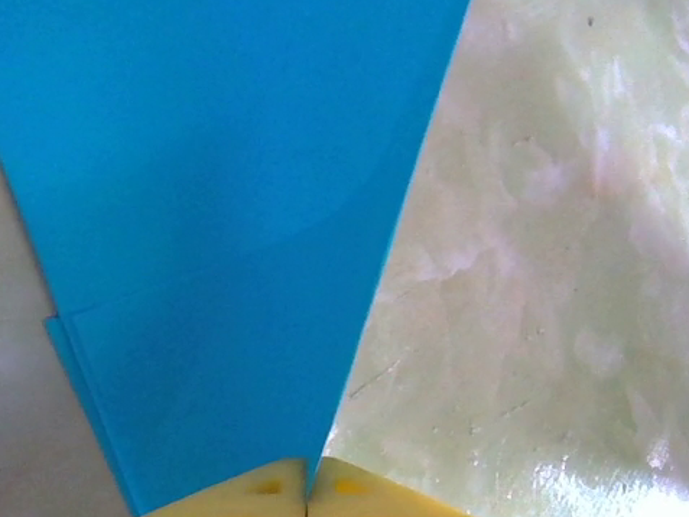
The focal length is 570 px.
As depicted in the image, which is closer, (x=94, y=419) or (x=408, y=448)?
(x=94, y=419)

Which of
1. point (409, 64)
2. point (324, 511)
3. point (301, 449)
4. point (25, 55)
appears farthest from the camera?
point (409, 64)

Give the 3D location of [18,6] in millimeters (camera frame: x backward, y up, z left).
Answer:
(-91, 42, 55)

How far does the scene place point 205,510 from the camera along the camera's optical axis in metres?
0.07

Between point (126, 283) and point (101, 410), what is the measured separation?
0.072 feet

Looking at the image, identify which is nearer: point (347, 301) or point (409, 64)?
point (347, 301)

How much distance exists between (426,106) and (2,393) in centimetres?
11.5

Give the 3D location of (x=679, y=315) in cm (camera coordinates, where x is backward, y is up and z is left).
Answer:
(-21.5, -2.1, -12.2)

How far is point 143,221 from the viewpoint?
3.95 inches

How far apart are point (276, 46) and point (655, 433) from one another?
0.17m

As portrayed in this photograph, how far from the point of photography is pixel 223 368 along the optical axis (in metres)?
0.10

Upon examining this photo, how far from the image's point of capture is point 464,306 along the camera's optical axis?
147 millimetres

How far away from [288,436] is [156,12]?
8.6 cm

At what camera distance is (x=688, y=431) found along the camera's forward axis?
0.21m

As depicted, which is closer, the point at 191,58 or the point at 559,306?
the point at 191,58

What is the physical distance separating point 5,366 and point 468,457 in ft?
0.35

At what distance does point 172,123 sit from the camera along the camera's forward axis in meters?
0.11

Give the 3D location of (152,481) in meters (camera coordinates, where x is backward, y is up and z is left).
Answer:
(-0.095, -0.039, 0.033)

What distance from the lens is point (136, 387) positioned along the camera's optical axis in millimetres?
95

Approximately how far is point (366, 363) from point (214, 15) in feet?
0.26

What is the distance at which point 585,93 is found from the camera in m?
0.19

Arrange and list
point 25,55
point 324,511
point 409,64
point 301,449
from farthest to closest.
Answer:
point 409,64
point 301,449
point 25,55
point 324,511

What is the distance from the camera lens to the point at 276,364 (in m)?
0.11
